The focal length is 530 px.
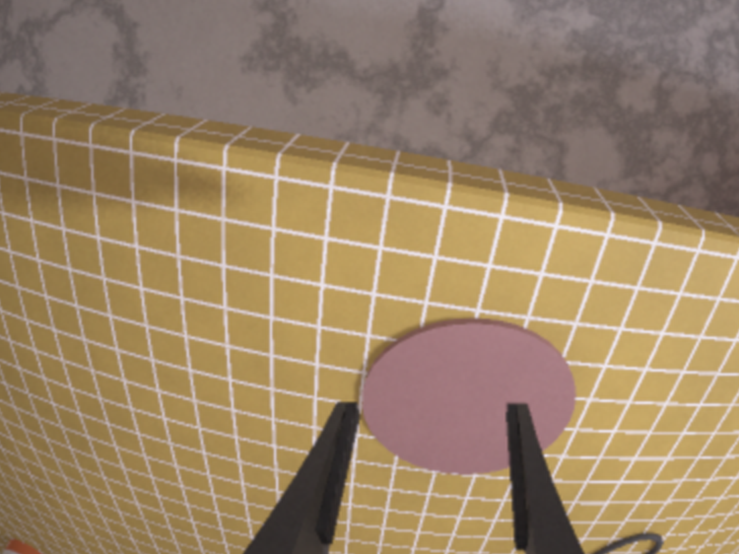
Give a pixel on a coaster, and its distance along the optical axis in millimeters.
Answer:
[463, 392], 218 millimeters

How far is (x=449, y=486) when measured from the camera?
259 millimetres

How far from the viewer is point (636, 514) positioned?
0.867ft

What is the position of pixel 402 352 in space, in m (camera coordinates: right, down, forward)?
(0.013, 0.030, 0.210)

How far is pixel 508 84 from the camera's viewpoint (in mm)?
959

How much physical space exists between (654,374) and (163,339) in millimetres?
222

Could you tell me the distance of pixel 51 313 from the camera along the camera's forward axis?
237 millimetres

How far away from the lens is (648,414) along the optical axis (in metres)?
0.221

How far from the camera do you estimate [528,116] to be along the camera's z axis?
987mm

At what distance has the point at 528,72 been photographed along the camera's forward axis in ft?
3.086

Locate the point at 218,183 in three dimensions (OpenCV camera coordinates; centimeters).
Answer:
(-5.7, -3.3, 18.8)

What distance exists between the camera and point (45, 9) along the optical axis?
3.264 ft
